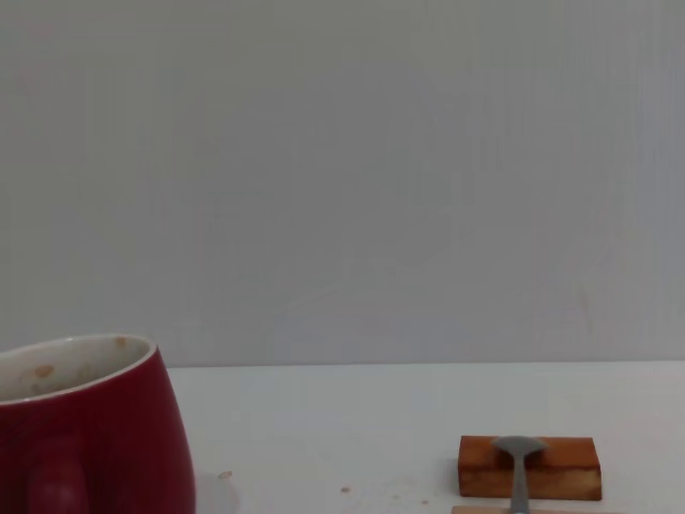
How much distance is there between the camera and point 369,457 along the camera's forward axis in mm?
339

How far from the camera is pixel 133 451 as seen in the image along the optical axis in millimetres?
232

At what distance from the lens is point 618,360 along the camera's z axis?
444 mm

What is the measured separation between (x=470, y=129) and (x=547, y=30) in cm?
7.4

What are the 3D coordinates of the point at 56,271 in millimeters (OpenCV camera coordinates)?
(-229, 10, 511)

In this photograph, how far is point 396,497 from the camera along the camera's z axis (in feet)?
0.982

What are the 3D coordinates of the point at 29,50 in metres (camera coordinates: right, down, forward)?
(-0.229, -0.149, 0.468)

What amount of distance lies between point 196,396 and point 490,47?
0.301m

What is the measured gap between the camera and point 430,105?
0.426 metres

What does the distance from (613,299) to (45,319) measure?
0.430 meters

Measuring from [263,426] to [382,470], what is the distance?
0.093 meters

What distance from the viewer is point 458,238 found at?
0.445m

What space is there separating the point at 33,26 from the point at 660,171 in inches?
17.19

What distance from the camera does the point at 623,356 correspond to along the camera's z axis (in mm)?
443

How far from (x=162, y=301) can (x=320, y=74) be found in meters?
0.209

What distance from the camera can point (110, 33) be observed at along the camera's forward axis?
0.452 m

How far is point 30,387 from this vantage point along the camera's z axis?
0.276 metres

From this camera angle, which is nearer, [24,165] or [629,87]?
[629,87]

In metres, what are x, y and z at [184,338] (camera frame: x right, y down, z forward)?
(-0.127, 0.062, 0.501)

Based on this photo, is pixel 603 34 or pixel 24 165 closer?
pixel 603 34
